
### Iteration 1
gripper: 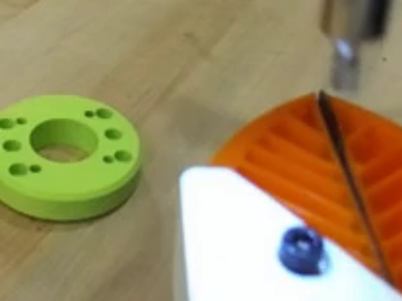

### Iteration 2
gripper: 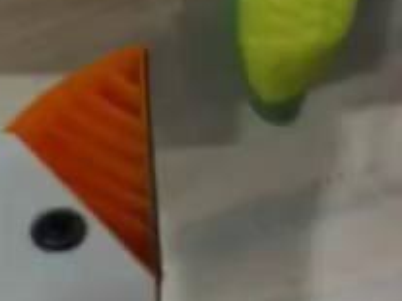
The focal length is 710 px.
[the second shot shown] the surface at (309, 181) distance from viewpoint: 212 millimetres.
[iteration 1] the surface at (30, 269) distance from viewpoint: 346 millimetres.
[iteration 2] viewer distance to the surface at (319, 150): 206 millimetres.
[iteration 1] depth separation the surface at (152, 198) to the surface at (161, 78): 89 millimetres.
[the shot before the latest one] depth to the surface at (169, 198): 398 millimetres.
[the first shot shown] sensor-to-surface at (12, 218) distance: 366 millimetres.
